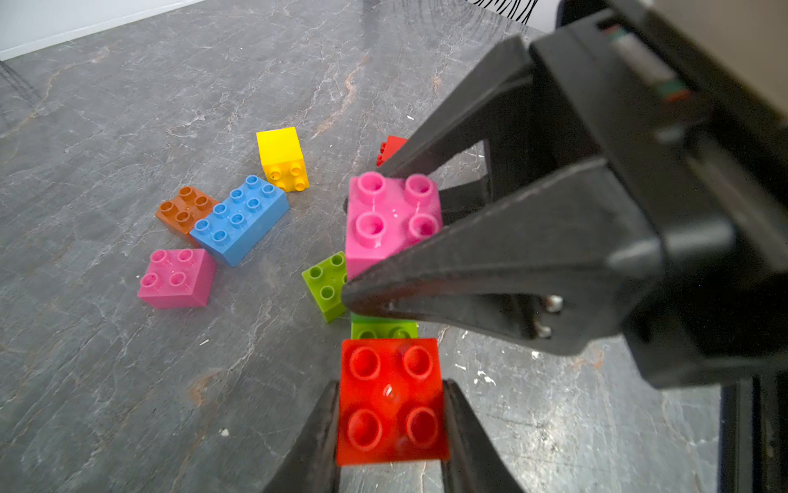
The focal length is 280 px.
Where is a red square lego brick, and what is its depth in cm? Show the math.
Pixel: (390, 381)
Opposite edges: (339, 403), (442, 398)
Span in the image = sqrt((442 - 339)**2 + (403 - 398)**2) = 103 px
Actual span ~ 3.1 cm
Distance from the camera = focal length * actual span / span in the image = 280 * 3.1 / 103 = 8.4 cm
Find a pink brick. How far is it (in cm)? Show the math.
Pixel: (176, 281)
Opposite edges: (176, 249), (177, 307)
Span in the image = sqrt((177 - 176)**2 + (307 - 249)**2) = 58 px
Actual span ~ 3.6 cm
Distance from the camera = focal length * actual span / span in the image = 280 * 3.6 / 58 = 17.4 cm
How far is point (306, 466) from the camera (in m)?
0.063
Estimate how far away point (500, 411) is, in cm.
17.1
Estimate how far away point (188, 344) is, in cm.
17.5
